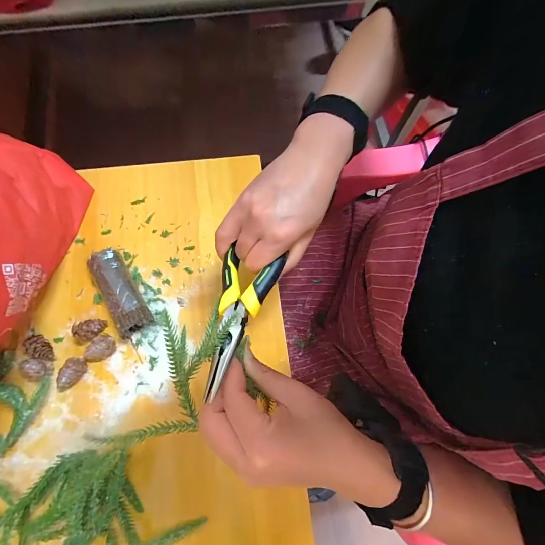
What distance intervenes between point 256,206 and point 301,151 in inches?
2.52

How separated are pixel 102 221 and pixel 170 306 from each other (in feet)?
0.506

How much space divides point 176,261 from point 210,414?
0.232 meters

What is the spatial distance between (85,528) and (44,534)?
2.07 inches

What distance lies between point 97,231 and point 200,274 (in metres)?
0.151

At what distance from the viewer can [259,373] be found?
216 millimetres

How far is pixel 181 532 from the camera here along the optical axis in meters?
0.296

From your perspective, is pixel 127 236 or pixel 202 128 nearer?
pixel 127 236

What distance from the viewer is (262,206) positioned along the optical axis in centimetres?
23.0

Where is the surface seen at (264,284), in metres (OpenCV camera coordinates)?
(-0.006, 0.010, 0.238)

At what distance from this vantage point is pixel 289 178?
0.237 metres

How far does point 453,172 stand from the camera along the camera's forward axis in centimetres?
20.7

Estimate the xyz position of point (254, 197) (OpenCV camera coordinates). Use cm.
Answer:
(-1.4, -6.0, 23.5)

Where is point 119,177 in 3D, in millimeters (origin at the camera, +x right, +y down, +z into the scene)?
(-214, -133, 415)

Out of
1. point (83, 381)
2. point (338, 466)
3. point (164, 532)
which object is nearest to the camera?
point (338, 466)

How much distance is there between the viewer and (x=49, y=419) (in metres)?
0.325

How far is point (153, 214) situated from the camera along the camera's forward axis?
0.401 metres

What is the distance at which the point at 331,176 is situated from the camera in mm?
240

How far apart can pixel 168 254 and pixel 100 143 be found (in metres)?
0.452

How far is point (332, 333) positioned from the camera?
447 mm

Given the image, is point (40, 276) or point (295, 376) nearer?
point (40, 276)

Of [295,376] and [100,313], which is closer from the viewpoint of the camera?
[100,313]

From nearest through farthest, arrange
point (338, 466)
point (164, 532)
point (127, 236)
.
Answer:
1. point (338, 466)
2. point (164, 532)
3. point (127, 236)
